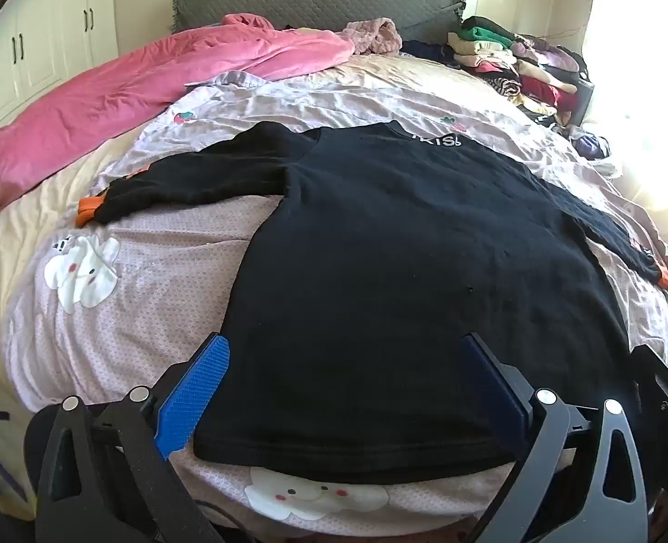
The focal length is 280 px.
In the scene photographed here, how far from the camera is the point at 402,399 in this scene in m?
0.17

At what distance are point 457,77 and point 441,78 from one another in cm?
18.4

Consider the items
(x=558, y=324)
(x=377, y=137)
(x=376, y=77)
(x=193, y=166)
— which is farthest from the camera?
(x=376, y=77)

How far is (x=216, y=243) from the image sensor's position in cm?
24.0

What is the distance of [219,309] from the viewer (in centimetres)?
20.6

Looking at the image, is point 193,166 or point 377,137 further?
point 377,137

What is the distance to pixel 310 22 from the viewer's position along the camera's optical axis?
4.466ft

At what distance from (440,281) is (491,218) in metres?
0.14

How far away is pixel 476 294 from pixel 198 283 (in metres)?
0.23

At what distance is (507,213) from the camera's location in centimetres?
30.2

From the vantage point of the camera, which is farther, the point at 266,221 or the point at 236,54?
the point at 236,54

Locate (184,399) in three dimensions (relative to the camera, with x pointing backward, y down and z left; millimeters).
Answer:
(-74, 41, 47)

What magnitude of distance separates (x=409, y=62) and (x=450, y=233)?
1.42 metres

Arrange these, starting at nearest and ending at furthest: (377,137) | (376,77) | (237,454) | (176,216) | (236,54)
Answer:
(237,454) → (176,216) → (377,137) → (236,54) → (376,77)

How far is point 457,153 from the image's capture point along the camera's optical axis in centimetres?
38.5

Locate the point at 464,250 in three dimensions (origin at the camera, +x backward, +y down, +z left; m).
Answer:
(-0.248, -0.019, -0.124)

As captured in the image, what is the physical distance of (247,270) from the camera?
0.676ft

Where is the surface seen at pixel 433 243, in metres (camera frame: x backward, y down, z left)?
(-0.254, -0.026, -0.094)

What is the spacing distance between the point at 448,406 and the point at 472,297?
9.4 cm

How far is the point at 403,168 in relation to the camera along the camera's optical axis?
344 millimetres

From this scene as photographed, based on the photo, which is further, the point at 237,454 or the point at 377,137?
the point at 377,137

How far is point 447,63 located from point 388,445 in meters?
1.90

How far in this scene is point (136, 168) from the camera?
34.3 cm
